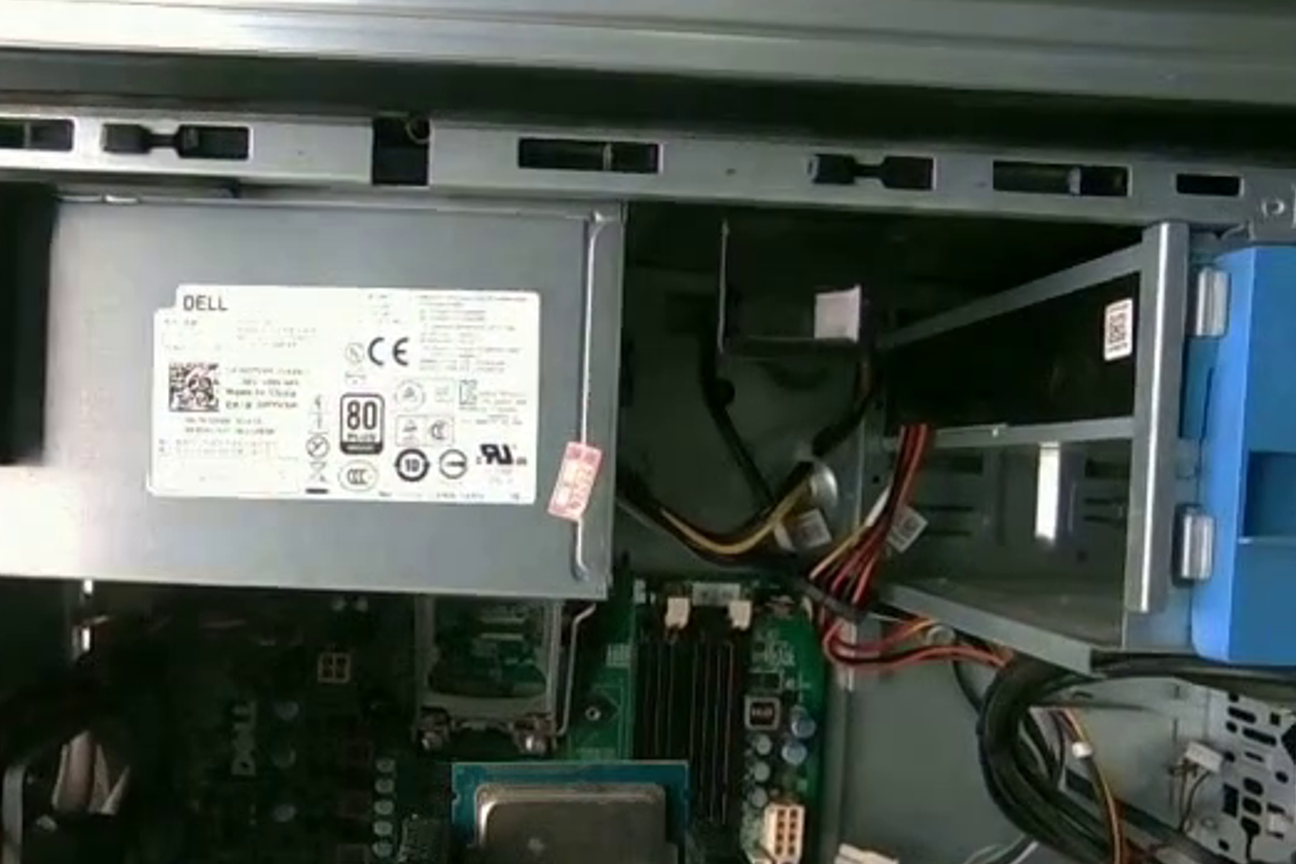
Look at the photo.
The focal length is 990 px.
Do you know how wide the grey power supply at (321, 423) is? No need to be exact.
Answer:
Close to 8cm.
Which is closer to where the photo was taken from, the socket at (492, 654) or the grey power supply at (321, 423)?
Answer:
The grey power supply, I think.
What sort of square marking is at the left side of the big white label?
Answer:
a black-and-white QR-style code
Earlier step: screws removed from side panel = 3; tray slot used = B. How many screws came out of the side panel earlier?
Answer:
3 screws
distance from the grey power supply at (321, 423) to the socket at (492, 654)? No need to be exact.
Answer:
About 16cm, straight-line.
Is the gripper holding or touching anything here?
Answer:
No gripper is visible in the photo, so nothing can be seen being held or touched.
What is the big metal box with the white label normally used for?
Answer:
supplying power to the computer
